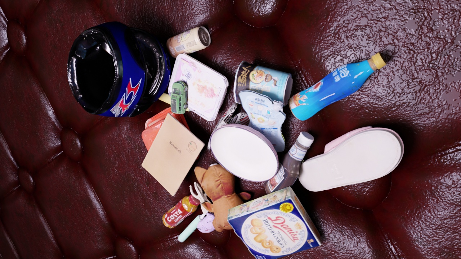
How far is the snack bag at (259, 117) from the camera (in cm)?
80.1
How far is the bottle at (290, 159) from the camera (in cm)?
83.1
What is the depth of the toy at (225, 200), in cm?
94.8
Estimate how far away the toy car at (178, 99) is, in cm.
90.9
